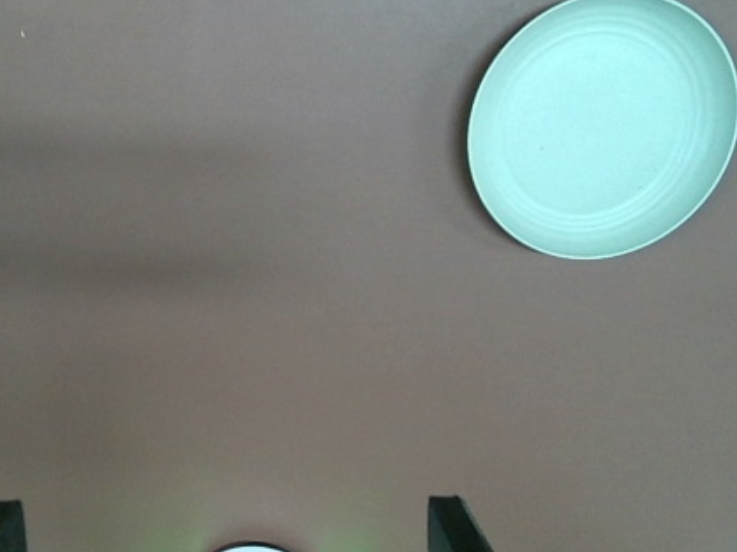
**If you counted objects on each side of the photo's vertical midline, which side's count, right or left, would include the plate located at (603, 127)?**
right

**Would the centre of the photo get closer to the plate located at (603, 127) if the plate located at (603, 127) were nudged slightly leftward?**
yes

